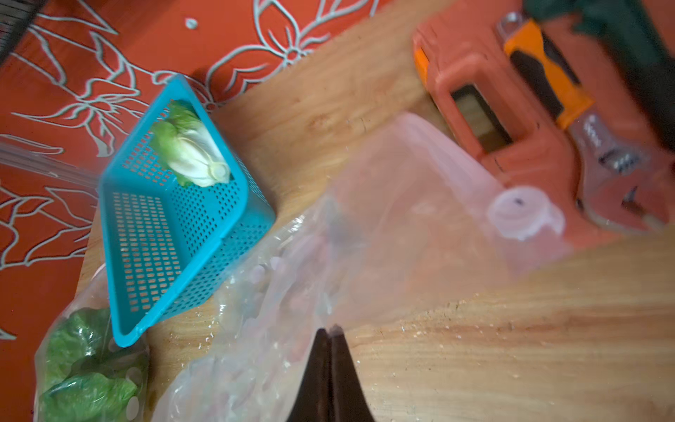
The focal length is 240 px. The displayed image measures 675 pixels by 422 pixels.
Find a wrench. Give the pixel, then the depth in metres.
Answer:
(603,153), 0.165 metres

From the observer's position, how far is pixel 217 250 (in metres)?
0.268

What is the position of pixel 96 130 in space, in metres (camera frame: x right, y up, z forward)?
(-0.572, 0.171, 0.577)

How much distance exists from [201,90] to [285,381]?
0.540 meters

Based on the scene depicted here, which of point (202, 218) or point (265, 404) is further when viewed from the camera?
point (202, 218)

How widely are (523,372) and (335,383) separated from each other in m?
0.228

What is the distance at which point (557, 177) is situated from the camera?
0.180 meters

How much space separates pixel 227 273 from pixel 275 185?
148 millimetres

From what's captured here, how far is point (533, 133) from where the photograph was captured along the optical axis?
19.5cm

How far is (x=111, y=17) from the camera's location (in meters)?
0.381

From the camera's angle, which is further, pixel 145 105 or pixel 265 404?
pixel 145 105

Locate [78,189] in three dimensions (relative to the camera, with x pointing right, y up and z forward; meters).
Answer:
(-0.752, 0.044, 0.703)

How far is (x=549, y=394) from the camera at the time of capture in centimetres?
19.1

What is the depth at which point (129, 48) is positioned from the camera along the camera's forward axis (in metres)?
0.426

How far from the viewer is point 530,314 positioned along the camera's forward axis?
0.209 m

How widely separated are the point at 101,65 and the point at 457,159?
630mm

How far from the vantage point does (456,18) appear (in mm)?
256

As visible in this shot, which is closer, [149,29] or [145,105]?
[149,29]
